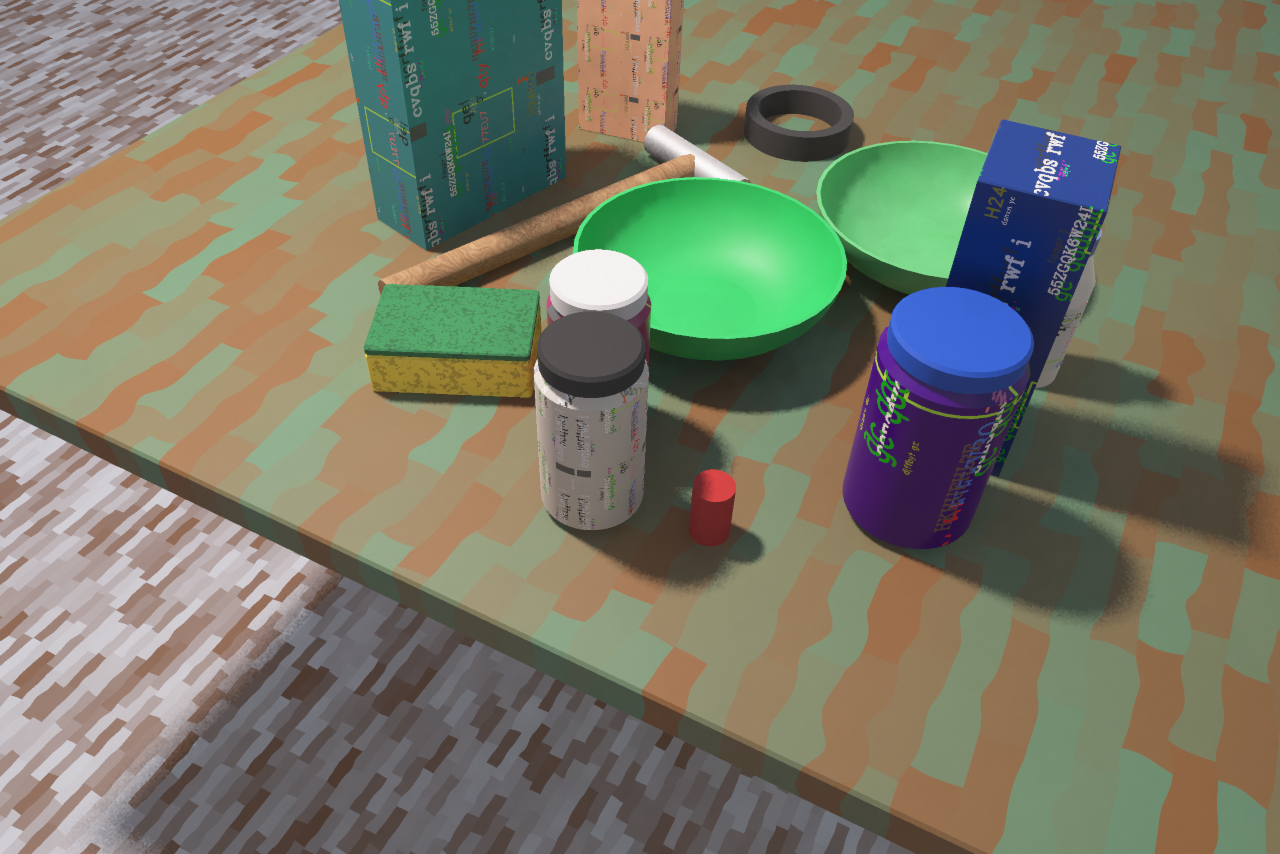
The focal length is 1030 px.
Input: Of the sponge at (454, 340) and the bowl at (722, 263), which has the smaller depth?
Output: the sponge
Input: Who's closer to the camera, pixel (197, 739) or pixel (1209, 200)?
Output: pixel (1209, 200)
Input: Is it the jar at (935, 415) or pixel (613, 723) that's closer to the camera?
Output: the jar at (935, 415)
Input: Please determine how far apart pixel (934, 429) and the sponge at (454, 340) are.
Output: approximately 12 in
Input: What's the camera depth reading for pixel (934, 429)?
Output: approximately 21 in
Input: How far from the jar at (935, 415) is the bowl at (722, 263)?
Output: approximately 12 in
